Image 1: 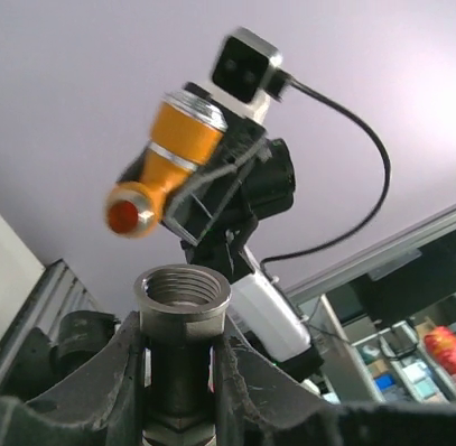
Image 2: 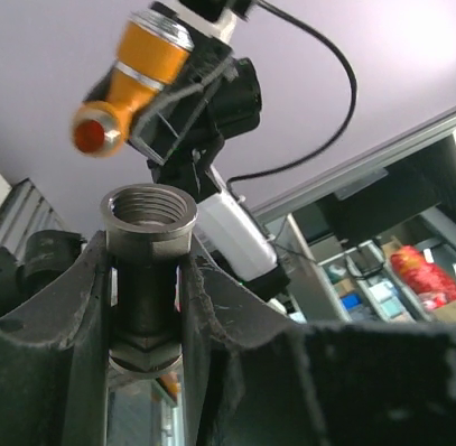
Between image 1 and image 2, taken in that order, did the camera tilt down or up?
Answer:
down
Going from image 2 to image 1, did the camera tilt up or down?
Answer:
up
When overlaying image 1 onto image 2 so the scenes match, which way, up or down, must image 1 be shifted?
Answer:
up
